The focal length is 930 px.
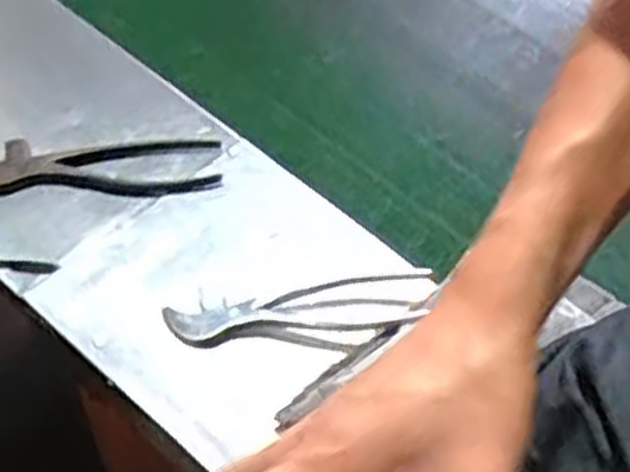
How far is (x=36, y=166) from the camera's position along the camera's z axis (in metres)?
0.782

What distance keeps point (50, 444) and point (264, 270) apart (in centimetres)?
82.6

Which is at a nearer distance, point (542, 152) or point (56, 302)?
point (542, 152)

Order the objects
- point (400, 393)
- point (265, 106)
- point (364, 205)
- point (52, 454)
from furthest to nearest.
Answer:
point (52, 454) → point (265, 106) → point (364, 205) → point (400, 393)

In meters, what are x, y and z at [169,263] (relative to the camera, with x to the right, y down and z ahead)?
(-0.110, 0.021, 0.726)

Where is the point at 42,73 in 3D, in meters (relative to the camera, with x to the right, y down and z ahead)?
(-0.241, -0.145, 0.860)

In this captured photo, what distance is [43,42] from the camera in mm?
896

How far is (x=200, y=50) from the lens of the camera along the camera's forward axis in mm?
923

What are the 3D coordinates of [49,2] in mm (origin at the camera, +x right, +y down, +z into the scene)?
(-257, -228, 941)

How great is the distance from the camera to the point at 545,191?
1.275ft

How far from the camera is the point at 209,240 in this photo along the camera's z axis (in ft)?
2.424

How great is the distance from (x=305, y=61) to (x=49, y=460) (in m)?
0.796

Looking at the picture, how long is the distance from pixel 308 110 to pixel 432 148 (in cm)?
12.1

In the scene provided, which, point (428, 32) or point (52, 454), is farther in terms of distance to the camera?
point (52, 454)

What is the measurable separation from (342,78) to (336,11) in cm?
10.2

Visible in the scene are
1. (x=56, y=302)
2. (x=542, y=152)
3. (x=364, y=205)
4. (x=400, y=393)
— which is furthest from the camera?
(x=364, y=205)

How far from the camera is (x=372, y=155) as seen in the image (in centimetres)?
83.8

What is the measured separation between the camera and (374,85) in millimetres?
899

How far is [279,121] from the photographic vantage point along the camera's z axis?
0.856 metres

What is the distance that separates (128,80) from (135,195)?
0.439 feet

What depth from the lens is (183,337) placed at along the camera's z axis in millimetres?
689

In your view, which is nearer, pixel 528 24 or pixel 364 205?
pixel 364 205

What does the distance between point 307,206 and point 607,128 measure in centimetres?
37.6
